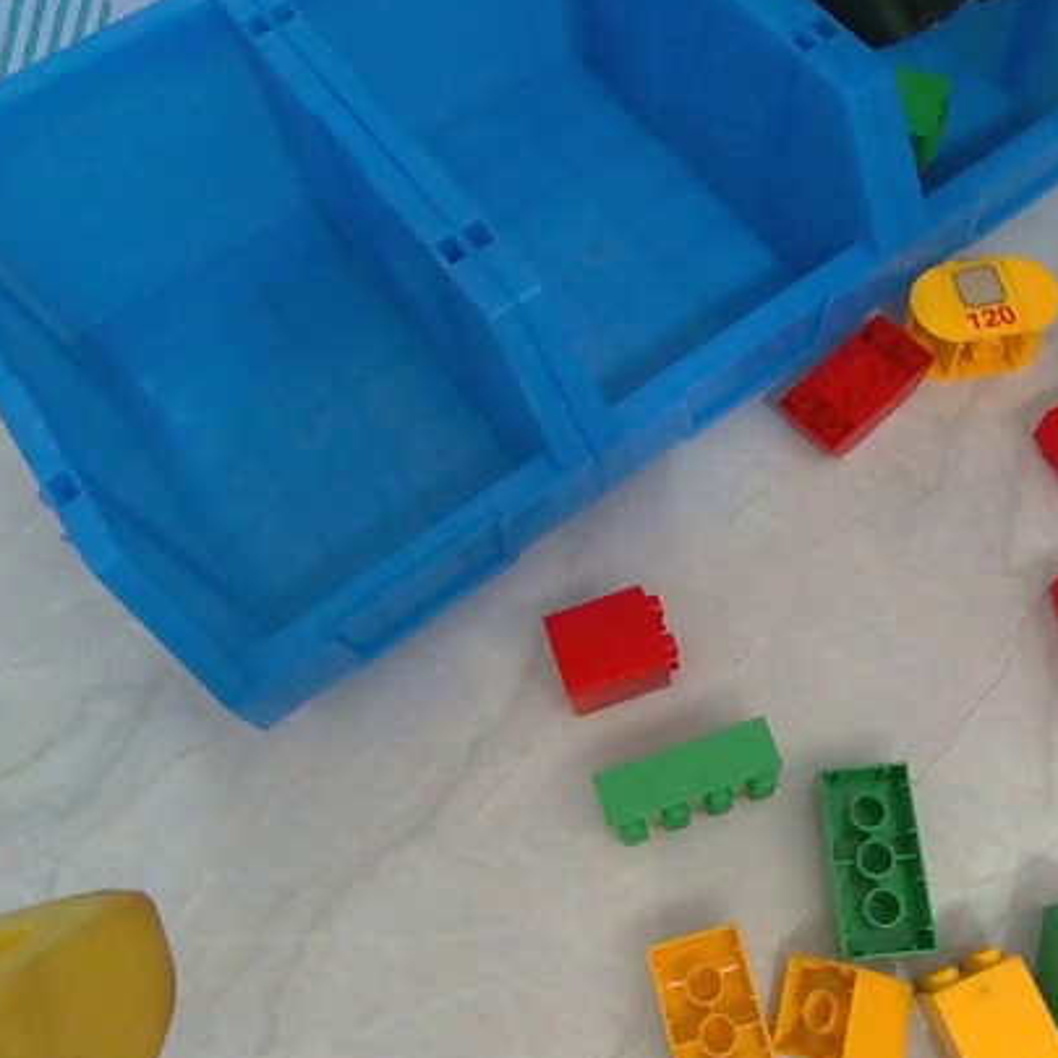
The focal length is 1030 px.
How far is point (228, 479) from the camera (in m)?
0.431
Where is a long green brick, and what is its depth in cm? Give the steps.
Pixel: (662, 787)
Edges: (605, 812), (777, 751)
Apparent span = √((777 − 605)² + (812 − 751)²) = 182 px
Actual span ≈ 6.2 cm
Distance = focal length × actual span / apparent span = 1030 × 6.2 / 182 = 35.1 cm
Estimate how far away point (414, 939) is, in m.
0.362
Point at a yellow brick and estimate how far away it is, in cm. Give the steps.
Pixel: (1009, 1056)
Edges: (944, 1055), (1046, 1006)
Apparent span = √((1046 − 944)² + (1055 − 1006)²) = 113 px
Actual span ≈ 3.5 cm
Distance = focal length × actual span / apparent span = 1030 × 3.5 / 113 = 31.9 cm
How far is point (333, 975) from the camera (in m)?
0.358
